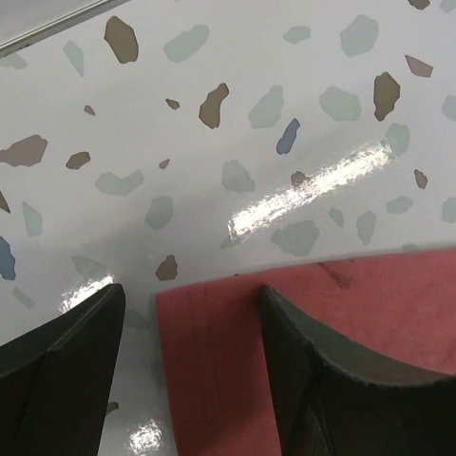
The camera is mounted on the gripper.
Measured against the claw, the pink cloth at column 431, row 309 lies right.
